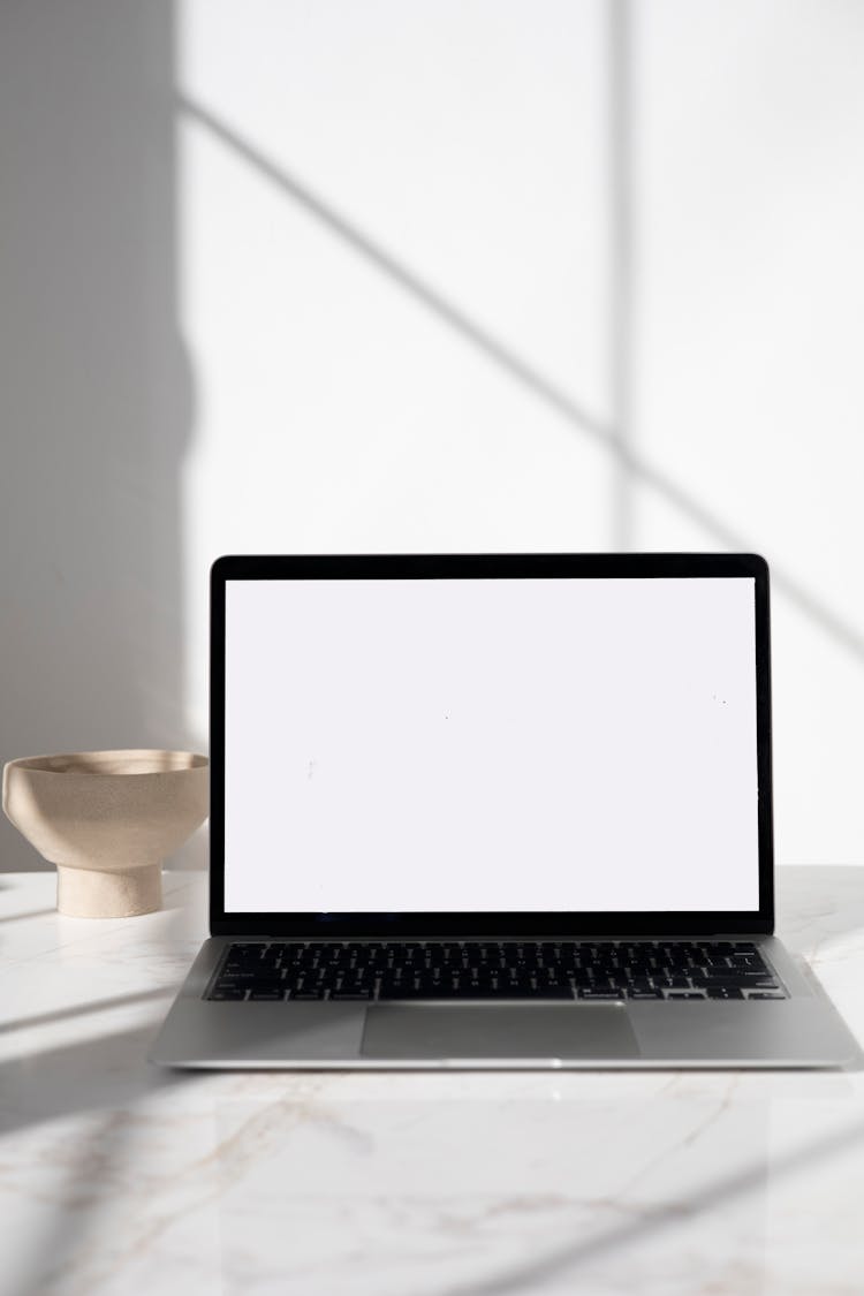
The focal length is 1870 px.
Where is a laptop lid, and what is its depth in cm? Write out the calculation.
Position in the image: (490, 745)
Opposite edges: (214, 749), (770, 742)
Size in pixels = sqrt((770 - 214)^2 + (749 - 742)^2) = 556 px
Real size: about 29.8 cm
Distance from the camera = focal length * real size / size in pixels = 1870 * 29.8 / 556 = 100.2 cm
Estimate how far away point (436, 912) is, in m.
0.998
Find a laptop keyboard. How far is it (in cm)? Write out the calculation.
Position in the image: (495, 968)
Opposite edges: (219, 972), (771, 972)
Size in pixels = 771 - 219 = 552 px
Real size: about 27.5 cm
Distance from the camera = focal length * real size / size in pixels = 1870 * 27.5 / 552 = 93.2 cm
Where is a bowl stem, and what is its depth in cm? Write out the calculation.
Position in the image: (110, 891)
Opposite edges: (58, 893), (160, 889)
Size in pixels = sqrt((160 - 58)^2 + (893 - 889)^2) = 102 px
Real size: about 6.0 cm
Distance from the camera = focal length * real size / size in pixels = 1870 * 6.0 / 102 = 110.0 cm
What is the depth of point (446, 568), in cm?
101.8
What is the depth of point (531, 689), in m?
1.010
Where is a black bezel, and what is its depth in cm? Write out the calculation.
Position in the image: (455, 573)
Opposite edges: (210, 748), (770, 740)
Size in pixels = sqrt((770 - 210)^2 + (748 - 740)^2) = 560 px
Real size: about 30.0 cm
Distance from the camera = focal length * real size / size in pixels = 1870 * 30.0 / 560 = 100.2 cm
